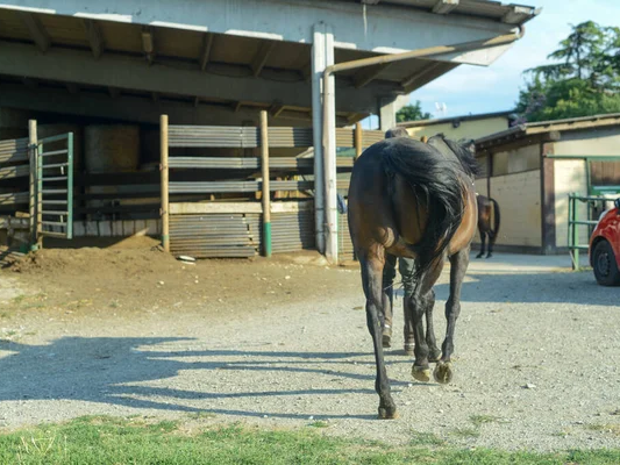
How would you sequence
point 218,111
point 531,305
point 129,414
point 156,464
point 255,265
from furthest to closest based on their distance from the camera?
1. point 218,111
2. point 255,265
3. point 531,305
4. point 129,414
5. point 156,464

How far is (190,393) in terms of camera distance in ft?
19.5

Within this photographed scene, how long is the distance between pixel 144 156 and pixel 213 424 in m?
16.0

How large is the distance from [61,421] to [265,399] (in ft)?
4.81

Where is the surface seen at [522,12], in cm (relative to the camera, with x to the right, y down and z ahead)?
(422, -437, 1485)

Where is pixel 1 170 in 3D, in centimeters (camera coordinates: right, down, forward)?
(-578, -117, 1420)

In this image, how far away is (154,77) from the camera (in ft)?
60.3

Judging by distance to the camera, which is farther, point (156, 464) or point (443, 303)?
point (443, 303)

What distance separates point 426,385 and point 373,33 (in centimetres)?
1062

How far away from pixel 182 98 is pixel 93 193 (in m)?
5.53

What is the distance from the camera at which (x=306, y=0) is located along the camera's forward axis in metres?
14.7

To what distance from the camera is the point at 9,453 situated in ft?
13.2

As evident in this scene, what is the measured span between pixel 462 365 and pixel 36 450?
376 cm

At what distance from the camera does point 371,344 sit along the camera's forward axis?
7721 millimetres

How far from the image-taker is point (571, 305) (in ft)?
31.9

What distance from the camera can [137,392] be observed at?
238 inches

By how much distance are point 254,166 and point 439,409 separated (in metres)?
10.2

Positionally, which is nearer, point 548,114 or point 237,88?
point 237,88

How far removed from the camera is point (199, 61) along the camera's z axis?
18296 mm

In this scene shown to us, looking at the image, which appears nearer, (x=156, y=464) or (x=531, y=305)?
(x=156, y=464)

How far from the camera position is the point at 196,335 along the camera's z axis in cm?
884

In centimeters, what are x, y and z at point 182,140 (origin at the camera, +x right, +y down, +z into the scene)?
(-249, -180, 1470)

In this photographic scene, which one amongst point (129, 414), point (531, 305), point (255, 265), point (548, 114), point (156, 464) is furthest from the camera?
point (548, 114)
